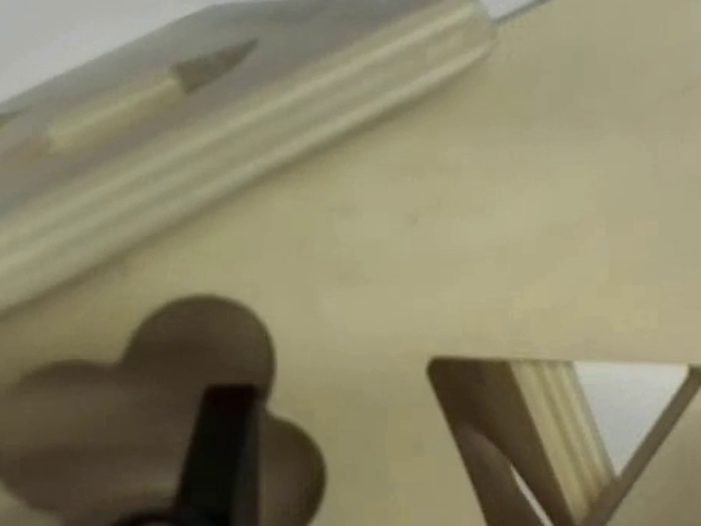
the clover cut-out near <94, 437> / point <302, 286> distance: 3.7 centimeters
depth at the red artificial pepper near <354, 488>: No red artificial pepper visible
